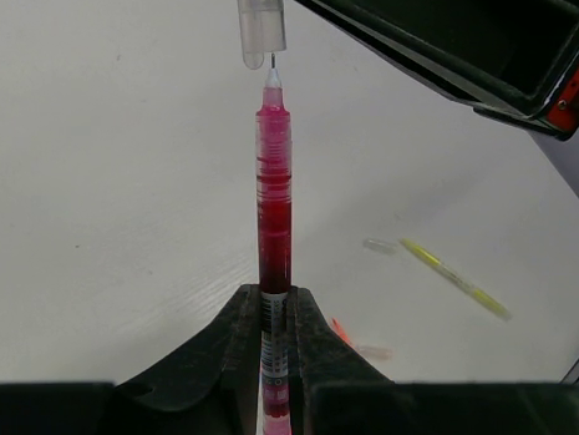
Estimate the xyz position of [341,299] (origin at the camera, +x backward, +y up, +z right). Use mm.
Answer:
(-439, -75, 47)

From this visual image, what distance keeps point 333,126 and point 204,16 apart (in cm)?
17.7

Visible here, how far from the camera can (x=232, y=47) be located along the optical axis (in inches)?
20.38

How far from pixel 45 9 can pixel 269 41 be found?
0.409m

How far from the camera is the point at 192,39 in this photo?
1.645 feet

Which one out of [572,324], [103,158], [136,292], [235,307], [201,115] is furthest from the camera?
[572,324]

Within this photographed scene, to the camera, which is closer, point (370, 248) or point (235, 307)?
point (235, 307)

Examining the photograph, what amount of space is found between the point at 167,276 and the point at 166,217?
5.2cm

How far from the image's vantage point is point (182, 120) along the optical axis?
17.94 inches

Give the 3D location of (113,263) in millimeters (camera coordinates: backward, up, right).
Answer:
(-375, -36, -135)

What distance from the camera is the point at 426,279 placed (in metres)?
0.486

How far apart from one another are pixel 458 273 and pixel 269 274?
0.411 meters

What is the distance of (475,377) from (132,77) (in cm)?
42.8

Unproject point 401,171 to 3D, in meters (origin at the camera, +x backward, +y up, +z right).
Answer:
(-0.537, 0.050, 0.123)

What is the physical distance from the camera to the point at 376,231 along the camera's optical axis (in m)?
0.488

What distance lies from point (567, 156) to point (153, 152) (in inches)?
22.32

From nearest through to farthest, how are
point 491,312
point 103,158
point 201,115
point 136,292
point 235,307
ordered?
point 235,307
point 136,292
point 103,158
point 201,115
point 491,312

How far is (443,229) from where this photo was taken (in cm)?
52.4

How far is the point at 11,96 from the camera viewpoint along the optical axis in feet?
1.316

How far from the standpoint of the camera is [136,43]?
1.551ft

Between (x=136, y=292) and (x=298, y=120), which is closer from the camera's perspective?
(x=136, y=292)

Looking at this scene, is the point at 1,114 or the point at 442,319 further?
the point at 442,319

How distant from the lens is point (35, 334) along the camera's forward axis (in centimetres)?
33.3
